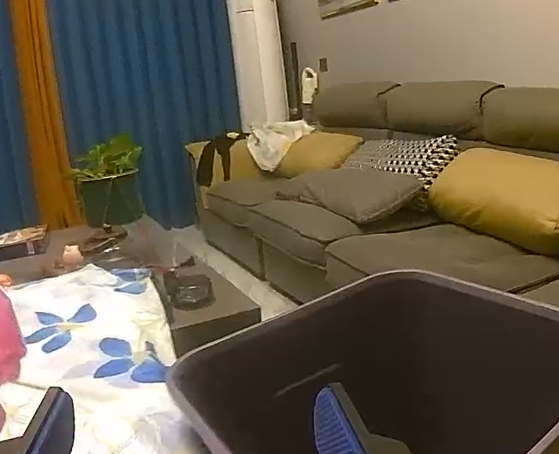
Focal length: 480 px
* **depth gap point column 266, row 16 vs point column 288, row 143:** 1.6ft.
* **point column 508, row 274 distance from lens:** 4.0ft.
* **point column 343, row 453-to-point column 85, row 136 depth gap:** 9.8ft.
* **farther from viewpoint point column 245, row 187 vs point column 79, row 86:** Point column 79, row 86.
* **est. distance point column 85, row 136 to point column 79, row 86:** 1.1ft.
